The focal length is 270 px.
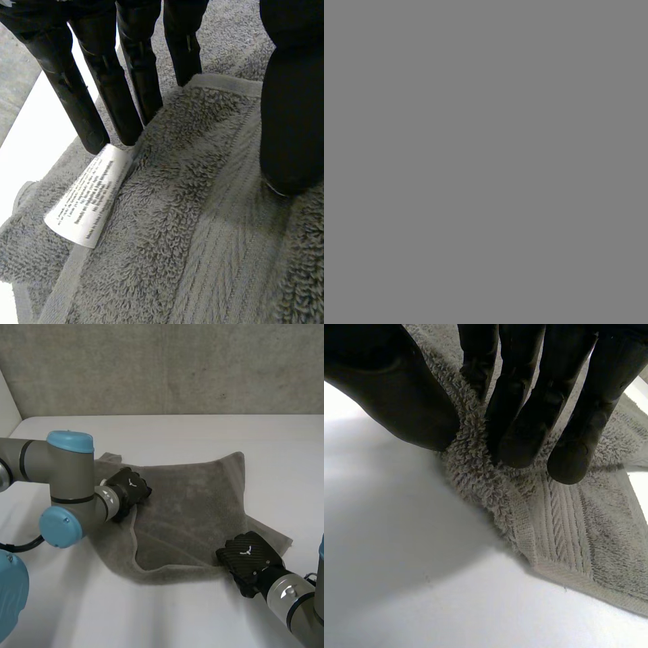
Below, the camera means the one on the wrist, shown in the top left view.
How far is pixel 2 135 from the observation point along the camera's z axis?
506 millimetres

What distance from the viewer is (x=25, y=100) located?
1.733 ft

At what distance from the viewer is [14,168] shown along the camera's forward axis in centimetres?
39.7

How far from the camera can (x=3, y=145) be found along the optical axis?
494 mm

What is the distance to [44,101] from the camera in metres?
0.445
